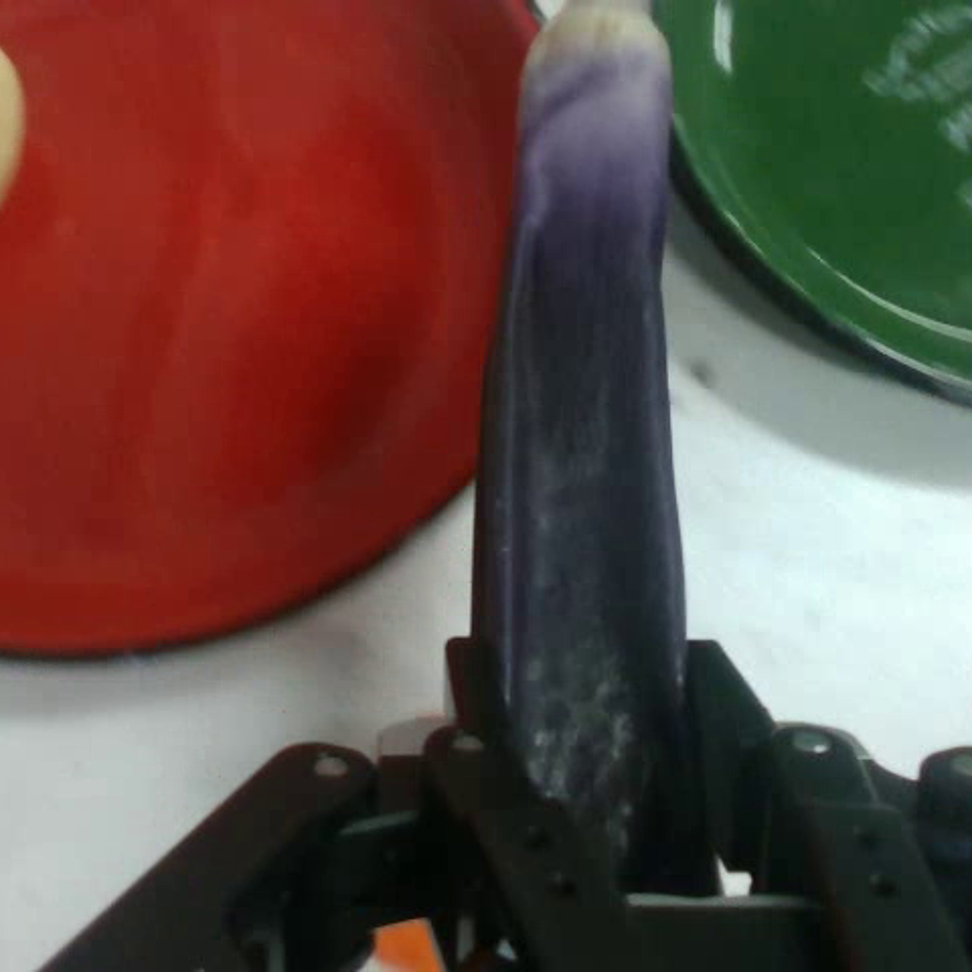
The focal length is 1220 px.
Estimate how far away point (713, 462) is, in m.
0.323
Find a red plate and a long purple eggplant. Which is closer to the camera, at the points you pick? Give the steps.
Red plate: pixel (183, 393), depth ~ 32.6 cm
Long purple eggplant: pixel (578, 598), depth ~ 17.4 cm
Compare the depths: 17.4 < 32.6
Answer: long purple eggplant
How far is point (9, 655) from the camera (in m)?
0.298
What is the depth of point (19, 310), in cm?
33.4
